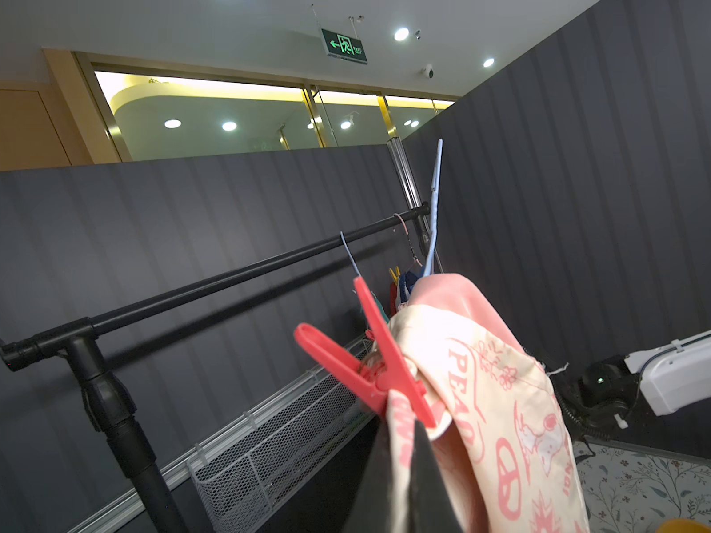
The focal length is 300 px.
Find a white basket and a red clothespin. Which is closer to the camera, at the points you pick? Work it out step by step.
White basket: pixel (249, 469), depth ≈ 50.9 cm
Red clothespin: pixel (371, 383), depth ≈ 10.1 cm
Comparison: 10.1 < 50.9
Closer: red clothespin
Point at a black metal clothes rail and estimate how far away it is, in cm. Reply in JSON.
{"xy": [69, 341], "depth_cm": 28.6}
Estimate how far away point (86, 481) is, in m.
0.42
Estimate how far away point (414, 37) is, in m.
2.50
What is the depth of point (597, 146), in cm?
65.1
